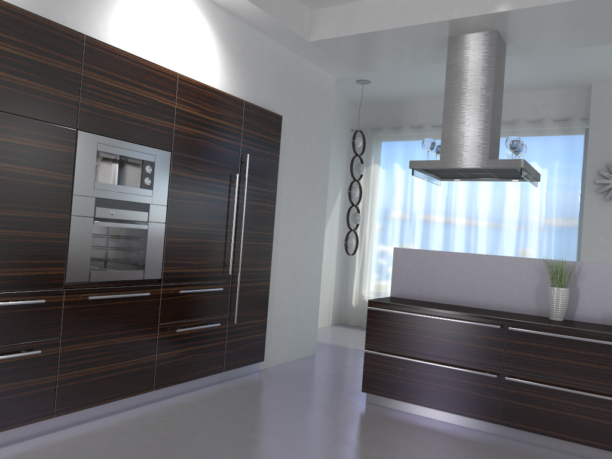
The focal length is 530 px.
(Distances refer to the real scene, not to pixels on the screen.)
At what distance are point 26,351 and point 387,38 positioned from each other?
12.6 feet

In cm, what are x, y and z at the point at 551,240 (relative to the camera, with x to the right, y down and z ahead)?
(318, 14, 684)

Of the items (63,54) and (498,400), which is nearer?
(63,54)

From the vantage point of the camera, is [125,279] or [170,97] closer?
[125,279]

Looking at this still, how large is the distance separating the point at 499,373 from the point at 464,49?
107 inches

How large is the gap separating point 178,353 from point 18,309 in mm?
1389

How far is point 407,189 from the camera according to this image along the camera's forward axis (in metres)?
7.87

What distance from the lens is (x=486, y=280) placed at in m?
4.36

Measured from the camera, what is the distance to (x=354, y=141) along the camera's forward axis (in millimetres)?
7060

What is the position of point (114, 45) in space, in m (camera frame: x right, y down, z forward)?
(-1.29, -1.24, 3.58)

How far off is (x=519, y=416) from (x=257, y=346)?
7.78 ft

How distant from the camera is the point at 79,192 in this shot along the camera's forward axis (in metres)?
3.34

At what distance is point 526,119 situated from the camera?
704cm

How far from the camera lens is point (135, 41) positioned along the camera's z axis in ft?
12.2

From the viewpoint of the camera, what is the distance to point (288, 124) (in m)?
5.39

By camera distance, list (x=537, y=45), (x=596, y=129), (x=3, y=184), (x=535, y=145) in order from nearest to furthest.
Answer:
(x=3, y=184)
(x=537, y=45)
(x=596, y=129)
(x=535, y=145)

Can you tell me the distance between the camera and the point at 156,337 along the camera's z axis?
3.96 m

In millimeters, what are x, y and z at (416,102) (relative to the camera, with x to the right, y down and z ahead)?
(1655, -1906, 7953)

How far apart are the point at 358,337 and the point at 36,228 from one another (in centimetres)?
501

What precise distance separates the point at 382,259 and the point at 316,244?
2.31m

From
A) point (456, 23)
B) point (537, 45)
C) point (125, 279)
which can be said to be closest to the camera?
point (125, 279)

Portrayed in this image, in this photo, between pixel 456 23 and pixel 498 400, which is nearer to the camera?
pixel 498 400

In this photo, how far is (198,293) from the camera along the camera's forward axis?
4.32 metres
